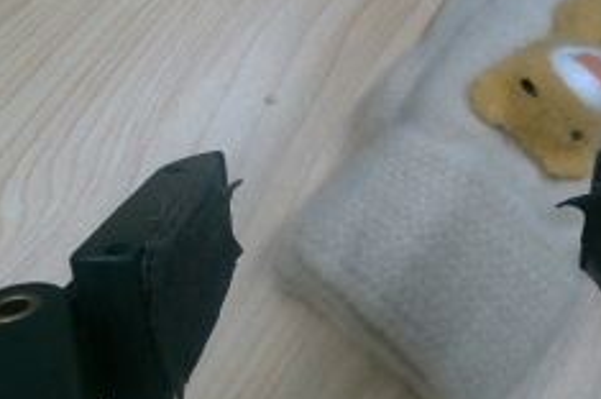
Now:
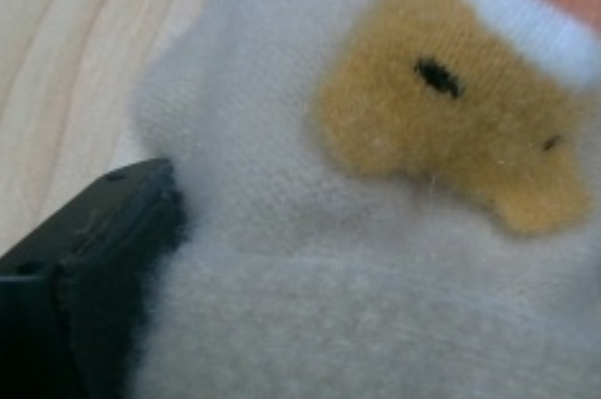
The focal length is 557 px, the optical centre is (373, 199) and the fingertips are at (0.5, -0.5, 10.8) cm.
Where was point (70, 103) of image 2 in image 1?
[338, 53]
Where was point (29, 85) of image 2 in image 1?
[318, 35]
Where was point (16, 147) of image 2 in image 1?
[304, 66]
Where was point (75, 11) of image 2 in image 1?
[350, 3]
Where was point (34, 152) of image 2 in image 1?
[315, 72]
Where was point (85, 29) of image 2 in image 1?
[354, 16]
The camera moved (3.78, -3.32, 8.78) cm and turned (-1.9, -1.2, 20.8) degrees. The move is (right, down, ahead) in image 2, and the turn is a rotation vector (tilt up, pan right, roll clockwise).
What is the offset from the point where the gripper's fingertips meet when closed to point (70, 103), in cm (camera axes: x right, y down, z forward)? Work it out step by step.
In image 1: (338, 53)
Lens distortion: small
Corrected for the turn = (338, 53) rotated by (1.9, 1.2, -20.8) degrees = (296, 54)
Parallax in x = 296 − 70 = 226 px
Pixels from centre = 296 − 373 = -77 px
Depth = (focal length × move right − pixels from centre × move ahead) ÷ parallax = (557 × 3.78 − (-77) × 8.78) ÷ 226 = (2105.46 − (-676.06)) ÷ 226 = 2781.52 ÷ 226 = 12.3 cm
Right of the camera = (x − centre x) × depth ÷ focal length = (70 − 373) × 12.3 ÷ 557 = -6.7 cm
Down from the camera = (y − centre y) × depth ÷ focal length = (103 − 199) × 12.3 ÷ 557 = -2.1 cm
From the fingertips = (right, down, depth) − fingertips = (-6.7, -2.1, 12.3) − (0.5, -0.5, 10.8) = (-7.2, -1.6, 1.5) cm
Would the fingertips close on that exact spot? no
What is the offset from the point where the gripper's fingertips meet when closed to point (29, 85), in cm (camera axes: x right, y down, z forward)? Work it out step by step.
In image 1: (318, 35)
Lens distortion: small
Corrected for the turn = (318, 35) rotated by (1.9, 1.2, -20.8) degrees = (271, 44)
Parallax in x = 271 − 29 = 242 px
Pixels from centre = 271 − 373 = -102 px
Depth = (focal length × move right − pixels from centre × move ahead) ÷ parallax = (557 × 3.78 − (-102) × 8.78) ÷ 242 = (2105.46 − (-895.56)) ÷ 242 = 3001.02 ÷ 242 = 12.4 cm
Right of the camera = (x − centre x) × depth ÷ focal length = (29 − 373) × 12.4 ÷ 557 = -7.7 cm
Down from the camera = (y − centre y) × depth ÷ focal length = (85 − 199) × 12.4 ÷ 557 = -2.5 cm
From the fingertips = (right, down, depth) − fingertips = (-7.7, -2.5, 12.4) − (0.5, -0.5, 10.8) = (-8.2, -2.0, 1.6) cm
Would the fingertips close on that exact spot? no
